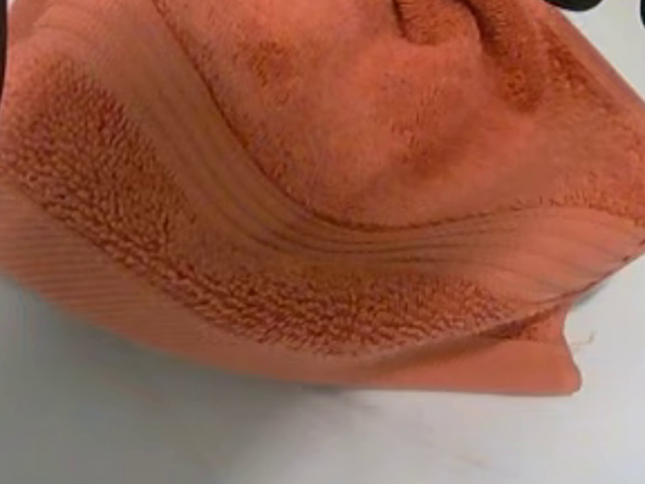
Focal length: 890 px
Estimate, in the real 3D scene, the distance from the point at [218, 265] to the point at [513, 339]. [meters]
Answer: 0.101 meters
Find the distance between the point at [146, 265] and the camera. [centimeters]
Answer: 20.4 centimeters
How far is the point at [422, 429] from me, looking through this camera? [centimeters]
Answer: 24.2 centimeters
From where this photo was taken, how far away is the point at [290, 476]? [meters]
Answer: 0.213 meters
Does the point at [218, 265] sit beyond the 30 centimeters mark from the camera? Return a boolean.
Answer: false
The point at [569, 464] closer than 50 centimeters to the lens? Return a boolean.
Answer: true
